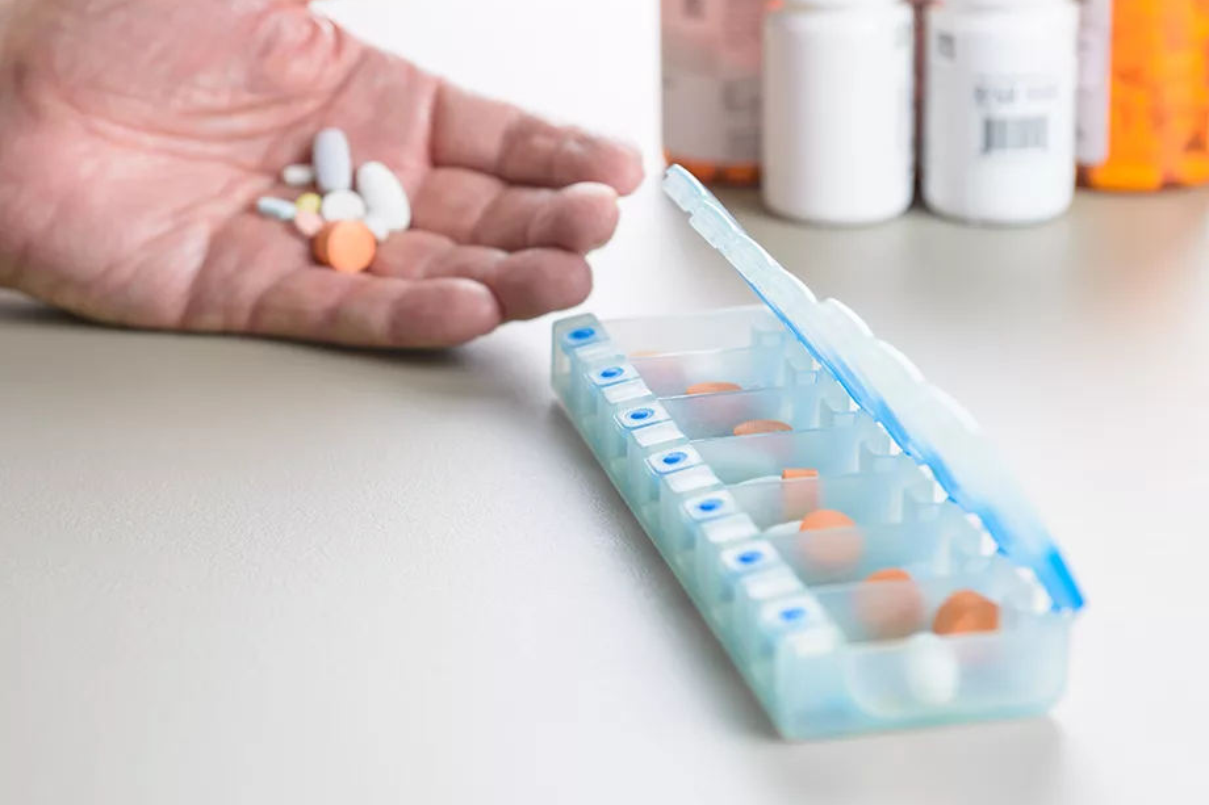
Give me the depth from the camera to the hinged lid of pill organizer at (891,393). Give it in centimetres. 64.8 centimetres
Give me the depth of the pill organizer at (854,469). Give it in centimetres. 68.7 centimetres
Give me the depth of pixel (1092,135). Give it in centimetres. 86.6 centimetres
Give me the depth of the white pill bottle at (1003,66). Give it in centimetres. 82.8 centimetres
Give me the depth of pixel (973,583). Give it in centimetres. 63.0 centimetres
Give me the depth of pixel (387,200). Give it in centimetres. 82.0 centimetres
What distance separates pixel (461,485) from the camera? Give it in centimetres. 71.7 centimetres
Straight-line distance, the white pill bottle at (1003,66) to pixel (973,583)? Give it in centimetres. 23.2 centimetres
